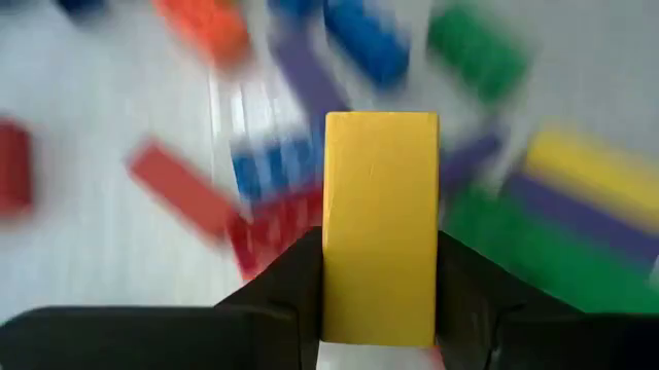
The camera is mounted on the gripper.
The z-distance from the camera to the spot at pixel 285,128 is 22 cm.
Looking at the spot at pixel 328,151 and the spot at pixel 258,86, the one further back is the spot at pixel 258,86.
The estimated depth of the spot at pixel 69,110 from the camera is 23 cm.
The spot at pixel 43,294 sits 20 cm from the camera.
